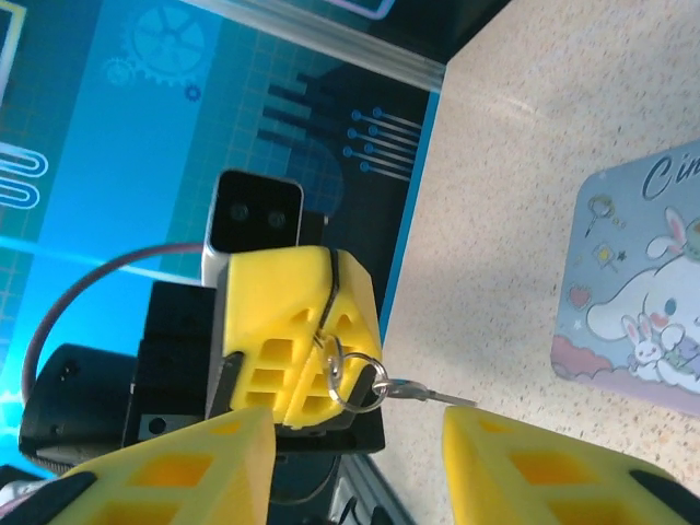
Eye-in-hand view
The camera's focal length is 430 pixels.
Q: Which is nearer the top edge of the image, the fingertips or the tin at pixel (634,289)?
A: The tin at pixel (634,289)
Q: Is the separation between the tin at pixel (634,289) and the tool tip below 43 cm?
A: Yes
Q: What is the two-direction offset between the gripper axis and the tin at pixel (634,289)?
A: 14.4 cm to the right, 3.5 cm down
